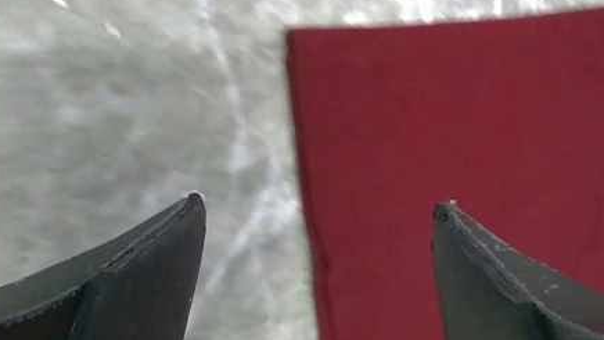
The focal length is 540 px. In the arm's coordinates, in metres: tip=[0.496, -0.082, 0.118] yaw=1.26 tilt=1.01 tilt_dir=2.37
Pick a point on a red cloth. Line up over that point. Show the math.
Red cloth: pixel (586, 132)
Spot straight below the gripper: (187, 184)
Offset right in the image ≈ 0.299 m
Offset up in the image ≈ 0.028 m
Image right, in the arm's axes = (cos(yaw), sin(yaw)) = (cos(1.26), sin(1.26)) = (0.306, 0.952)
Image up, in the arm's axes = (-sin(yaw), cos(yaw)) = (-0.952, 0.306)
Move = offset right × image right + offset up × image up = 0.299 × (0.306, 0.952) + 0.028 × (-0.952, 0.306) = (0.065, 0.293) m
New position = tip + move = (0.496, -0.082) + (0.065, 0.293) = (0.561, 0.211) m
Length of the move = √(0.065² + 0.293²) = 0.300 m
Already lined up (within 0.02 m)? 0.300 ≥ 0.02, so no
